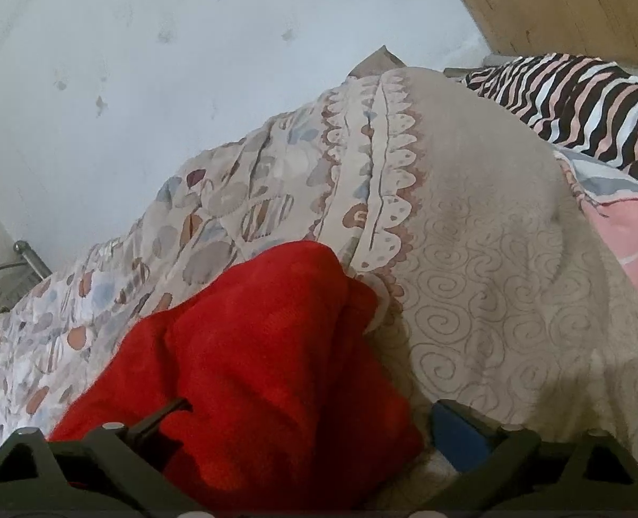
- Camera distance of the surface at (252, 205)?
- 20.3in
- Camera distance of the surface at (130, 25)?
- 48.4in
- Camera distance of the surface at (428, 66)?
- 49.0in
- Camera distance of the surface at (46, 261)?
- 69.8in
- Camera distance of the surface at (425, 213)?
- 10.3in
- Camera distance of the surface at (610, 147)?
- 10.5in
